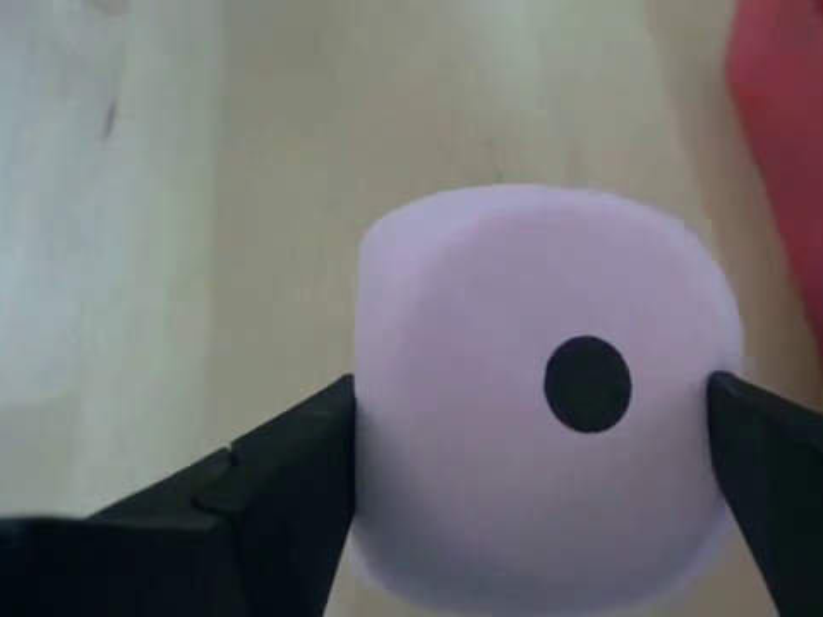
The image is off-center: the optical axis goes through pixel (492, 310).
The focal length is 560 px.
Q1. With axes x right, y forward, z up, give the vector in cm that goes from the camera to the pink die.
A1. (1.0, 9.7, -0.2)

